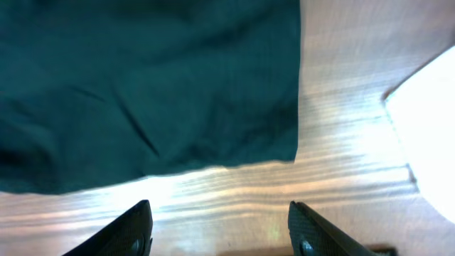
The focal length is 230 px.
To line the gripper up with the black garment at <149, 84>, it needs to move 0.078m to the left.
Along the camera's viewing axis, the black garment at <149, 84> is 0.234m out.
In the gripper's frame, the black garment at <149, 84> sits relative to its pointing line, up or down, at 0.014m up.
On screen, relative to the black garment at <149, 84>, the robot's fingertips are lower.
